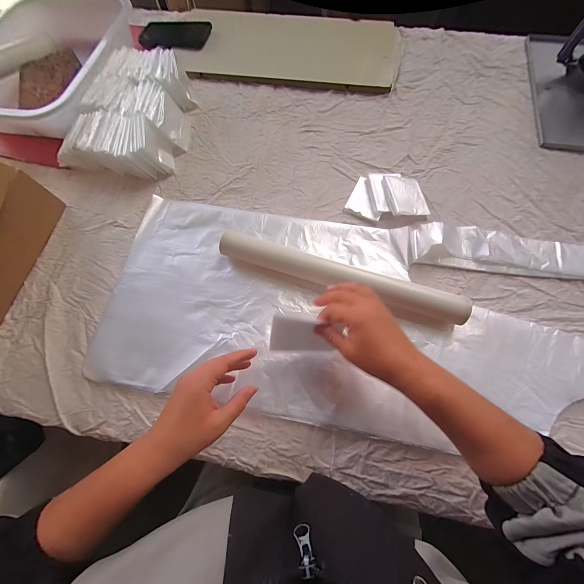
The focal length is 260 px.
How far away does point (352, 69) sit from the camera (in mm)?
580

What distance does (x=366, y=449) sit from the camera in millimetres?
329

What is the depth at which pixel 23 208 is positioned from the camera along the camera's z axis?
0.404 m

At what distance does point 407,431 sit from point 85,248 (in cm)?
55.7

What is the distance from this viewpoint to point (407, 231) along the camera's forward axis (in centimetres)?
40.7

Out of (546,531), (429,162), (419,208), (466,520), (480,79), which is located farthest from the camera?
(480,79)

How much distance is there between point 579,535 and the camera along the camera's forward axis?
0.184 meters

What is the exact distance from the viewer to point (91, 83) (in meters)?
0.488

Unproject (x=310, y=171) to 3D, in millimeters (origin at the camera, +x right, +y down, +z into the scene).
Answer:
(34, -224, 488)

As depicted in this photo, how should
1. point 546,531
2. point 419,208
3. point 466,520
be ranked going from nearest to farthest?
point 546,531 → point 466,520 → point 419,208

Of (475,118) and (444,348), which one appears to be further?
(475,118)

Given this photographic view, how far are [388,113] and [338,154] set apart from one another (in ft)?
0.494

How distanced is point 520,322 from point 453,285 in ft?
0.310

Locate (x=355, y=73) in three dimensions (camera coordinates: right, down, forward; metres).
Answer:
(0.139, -0.479, 0.575)

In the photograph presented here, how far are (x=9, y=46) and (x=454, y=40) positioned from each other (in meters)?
0.964

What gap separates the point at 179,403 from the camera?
259 mm

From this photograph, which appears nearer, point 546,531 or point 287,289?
point 546,531

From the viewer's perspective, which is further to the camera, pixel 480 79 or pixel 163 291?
pixel 480 79

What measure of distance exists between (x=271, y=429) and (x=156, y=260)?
1.015 feet

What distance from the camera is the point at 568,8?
1.753ft

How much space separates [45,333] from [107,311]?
0.299 ft

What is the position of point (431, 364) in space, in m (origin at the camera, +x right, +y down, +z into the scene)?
(0.138, 0.072, 0.260)

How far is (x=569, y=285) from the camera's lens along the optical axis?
0.394 m
